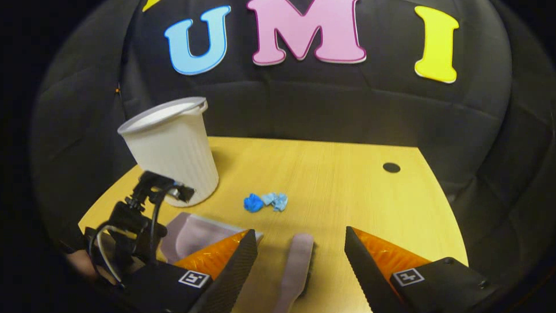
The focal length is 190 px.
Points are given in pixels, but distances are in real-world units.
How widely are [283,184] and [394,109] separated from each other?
412 millimetres

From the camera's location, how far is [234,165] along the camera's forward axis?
0.528 metres

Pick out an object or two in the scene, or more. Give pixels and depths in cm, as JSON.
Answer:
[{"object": "desk", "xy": [333, 174], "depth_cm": 45.2}, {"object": "matching broom", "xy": [289, 283], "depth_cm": 20.0}]

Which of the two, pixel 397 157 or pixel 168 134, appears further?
pixel 397 157

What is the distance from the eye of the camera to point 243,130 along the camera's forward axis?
666 millimetres

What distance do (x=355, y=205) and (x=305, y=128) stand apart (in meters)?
0.338

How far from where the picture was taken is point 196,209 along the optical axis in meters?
0.386

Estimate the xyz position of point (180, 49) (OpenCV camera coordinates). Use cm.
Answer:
(-38.7, -45.2, 50.9)

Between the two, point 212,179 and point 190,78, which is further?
point 190,78

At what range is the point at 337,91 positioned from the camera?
0.482m

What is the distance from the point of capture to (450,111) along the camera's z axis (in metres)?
0.377

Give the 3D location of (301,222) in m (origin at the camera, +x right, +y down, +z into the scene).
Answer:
(0.043, 0.145, 0.334)

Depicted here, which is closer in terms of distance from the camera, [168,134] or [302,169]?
[168,134]

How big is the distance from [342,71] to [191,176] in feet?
1.600

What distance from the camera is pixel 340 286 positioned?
0.648 feet

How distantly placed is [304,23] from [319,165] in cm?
46.3

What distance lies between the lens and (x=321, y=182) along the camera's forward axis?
432mm

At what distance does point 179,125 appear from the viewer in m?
0.306
